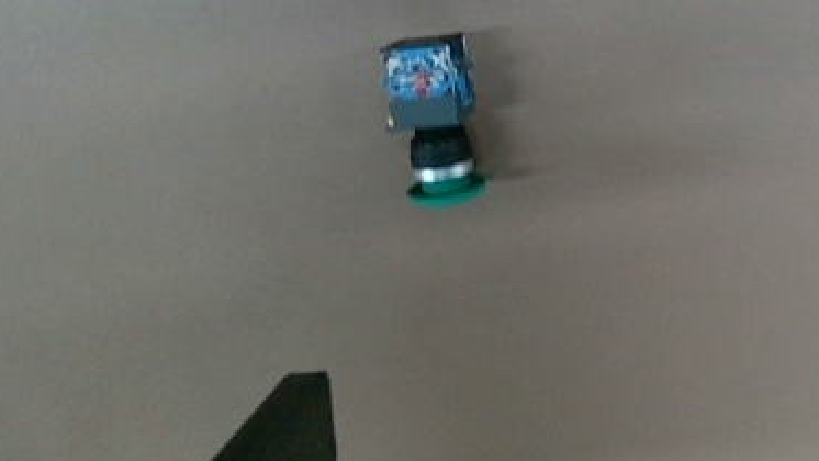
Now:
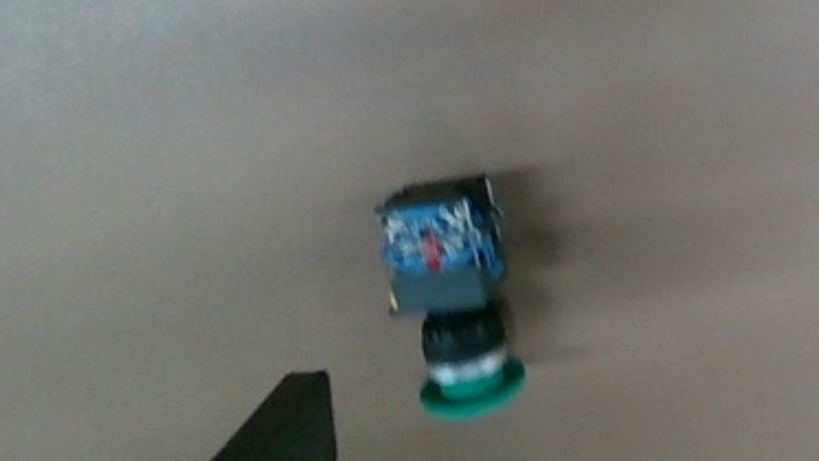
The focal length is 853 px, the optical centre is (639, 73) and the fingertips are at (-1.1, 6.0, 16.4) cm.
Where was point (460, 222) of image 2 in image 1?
[442, 61]
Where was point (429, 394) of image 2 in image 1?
[413, 190]
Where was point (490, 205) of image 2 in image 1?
[464, 55]
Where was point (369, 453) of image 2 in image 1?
[367, 245]
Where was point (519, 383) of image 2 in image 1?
[481, 187]
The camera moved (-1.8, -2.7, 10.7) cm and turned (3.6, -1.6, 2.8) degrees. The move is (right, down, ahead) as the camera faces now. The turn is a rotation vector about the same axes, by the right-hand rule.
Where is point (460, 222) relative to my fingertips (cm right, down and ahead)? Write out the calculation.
Match in image 1: (442, 61)
Lens distortion: small
Corrected for the turn = (442, 61) rotated by (-3.6, 1.6, -2.8) degrees = (468, 124)
Disparity in y = 124 - 222 = -98 px
Pixels from centre = 124 - 73 = 51 px
Depth = (focal length * move down - pixels from centre * move ahead) / disparity = (853 * (-2.7) - 51 * 10.7) / (-98) = (-2303.1 - 545.7) / (-98) = -2848.8 / (-98) = 29.1 cm
Right of the camera = (x - centre x) * depth / focal length = (460 - 639) * 29.1 / 853 = -6.1 cm
Down from the camera = (y - centre y) * depth / focal length = (222 - 73) * 29.1 / 853 = 5.1 cm
From the fingertips = (right, down, depth) - fingertips = (-6.1, 5.1, 29.1) - (-1.1, 6.0, 16.4) = (-5.0, -0.9, 12.7) cm
Between the fingers? no
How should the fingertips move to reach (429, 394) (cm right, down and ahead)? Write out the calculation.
Match in image 1: (413, 190)
Lens distortion: small
Corrected for the turn = (413, 190) rotated by (-3.6, 1.6, -2.8) degrees = (443, 255)
Disparity in y = 255 - 394 = -139 px
Pixels from centre = 255 - 73 = 182 px
Depth = (focal length * move down - pixels from centre * move ahead) / disparity = (853 * (-2.7) - 182 * 10.7) / (-139) = (-2303.1 - 1947.4) / (-139) = -4250.5 / (-139) = 30.6 cm
Right of the camera = (x - centre x) * depth / focal length = (429 - 639) * 30.6 / 853 = -7.5 cm
Down from the camera = (y - centre y) * depth / focal length = (394 - 73) * 30.6 / 853 = 11.5 cm
From the fingertips = (right, down, depth) - fingertips = (-7.5, 11.5, 30.6) - (-1.1, 6.0, 16.4) = (-6.4, 5.5, 14.2) cm
Between the fingers? no
